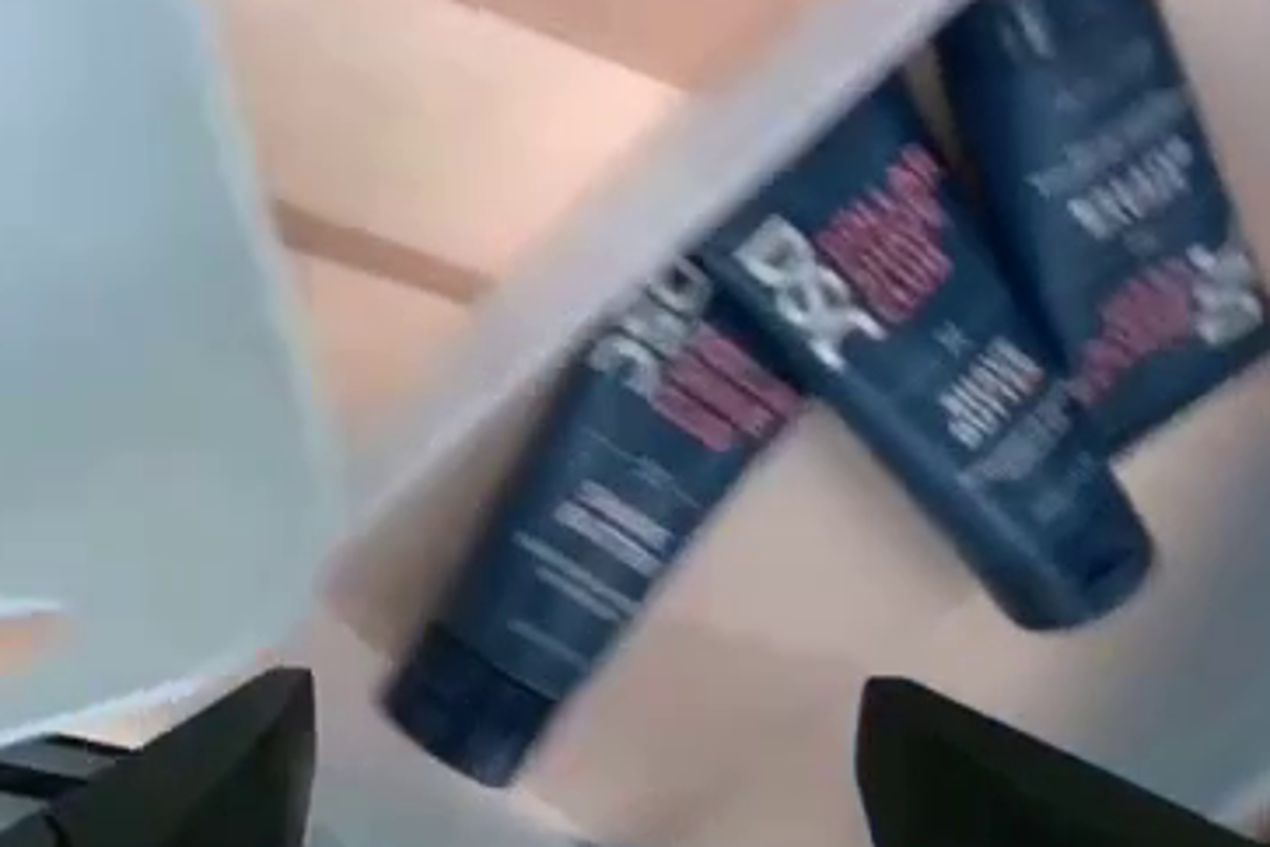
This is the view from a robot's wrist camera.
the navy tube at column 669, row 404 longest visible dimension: 9 cm
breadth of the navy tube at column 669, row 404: 3 cm
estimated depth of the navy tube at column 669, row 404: 19 cm
